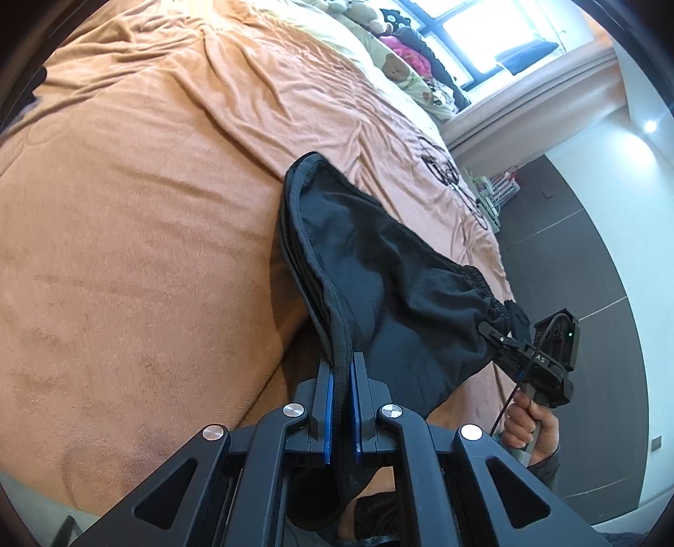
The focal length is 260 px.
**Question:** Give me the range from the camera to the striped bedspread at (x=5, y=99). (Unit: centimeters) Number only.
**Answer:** No striped bedspread visible

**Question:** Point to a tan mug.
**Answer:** Not found

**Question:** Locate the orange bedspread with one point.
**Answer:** (x=138, y=235)

